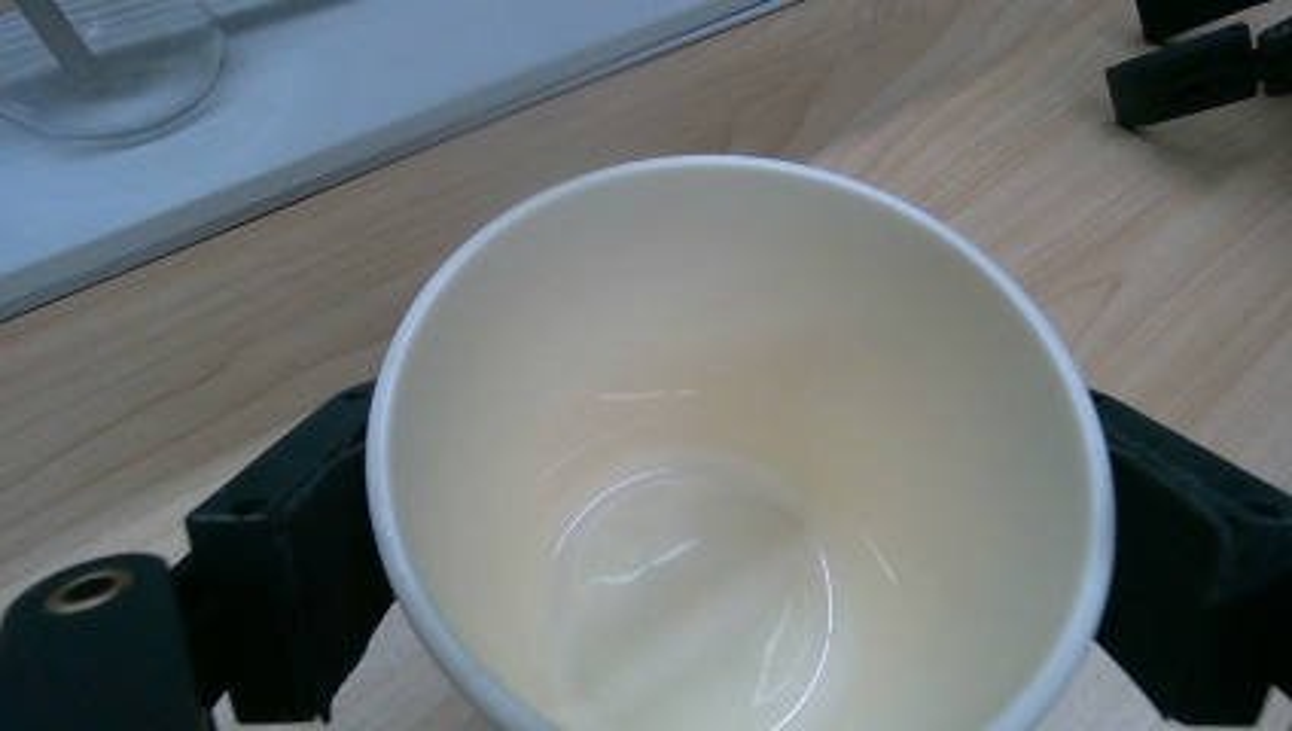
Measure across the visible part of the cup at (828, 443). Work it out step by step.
True size: about 7.9 cm
Edges: (367, 443), (1101, 443)
Size in the image = 1101 - 367 = 734 px
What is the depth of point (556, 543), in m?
0.12
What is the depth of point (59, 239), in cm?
18.9
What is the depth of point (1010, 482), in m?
0.08
